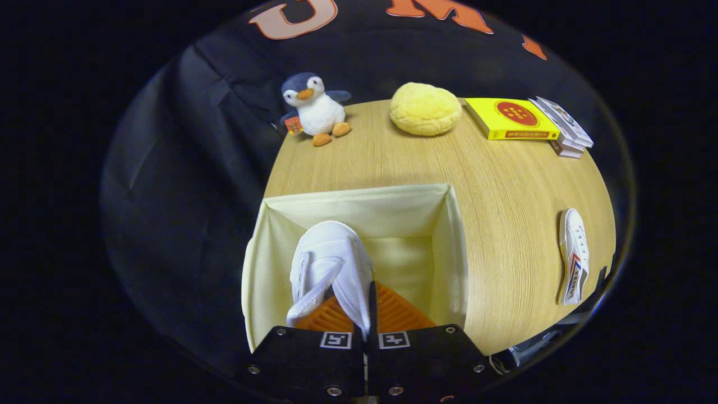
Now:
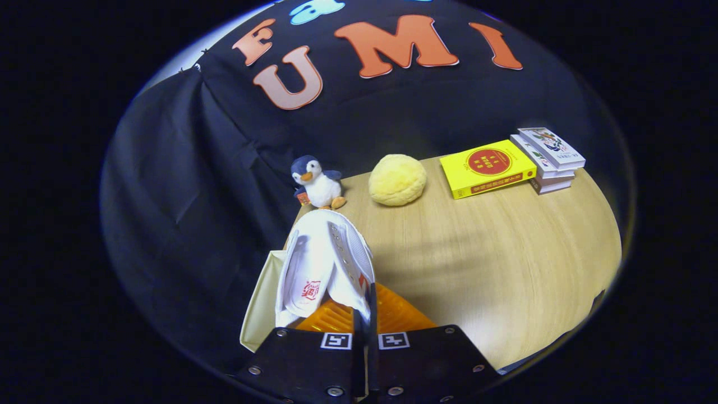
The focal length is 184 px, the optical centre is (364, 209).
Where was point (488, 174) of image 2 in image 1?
[520, 124]
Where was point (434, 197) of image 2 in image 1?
[466, 134]
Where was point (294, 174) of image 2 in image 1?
[287, 92]
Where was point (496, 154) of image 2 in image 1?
[522, 109]
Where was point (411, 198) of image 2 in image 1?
[445, 129]
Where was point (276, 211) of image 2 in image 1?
[246, 151]
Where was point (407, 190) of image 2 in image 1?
[446, 118]
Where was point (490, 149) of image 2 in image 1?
[516, 104]
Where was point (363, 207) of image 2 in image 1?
[377, 135]
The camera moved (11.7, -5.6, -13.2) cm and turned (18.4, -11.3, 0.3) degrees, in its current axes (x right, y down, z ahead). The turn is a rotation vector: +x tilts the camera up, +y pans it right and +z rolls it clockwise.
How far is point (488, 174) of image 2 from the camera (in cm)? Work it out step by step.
Match in image 1: (520, 124)
Lens distortion: too large to triangulate
Estimated depth: about 39.2 cm
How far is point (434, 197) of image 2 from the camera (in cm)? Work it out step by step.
Match in image 1: (466, 134)
Lens distortion: too large to triangulate
Estimated depth: about 47.9 cm
